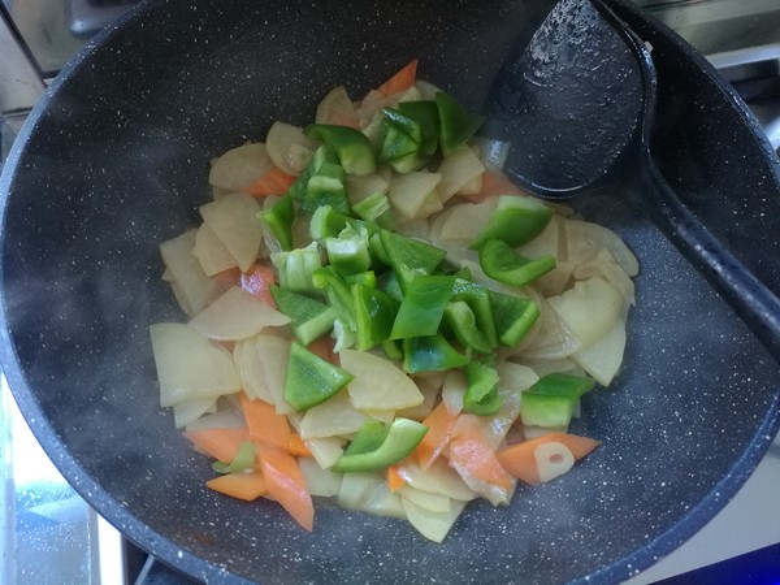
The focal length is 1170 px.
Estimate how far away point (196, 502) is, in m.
0.470
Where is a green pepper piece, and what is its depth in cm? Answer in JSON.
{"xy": [381, 445], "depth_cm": 48.0}
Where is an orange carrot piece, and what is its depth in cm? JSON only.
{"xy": [527, 454], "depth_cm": 49.5}
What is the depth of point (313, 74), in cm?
54.7
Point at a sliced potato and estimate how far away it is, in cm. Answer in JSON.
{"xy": [237, 316], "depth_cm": 50.8}
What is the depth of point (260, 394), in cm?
49.5
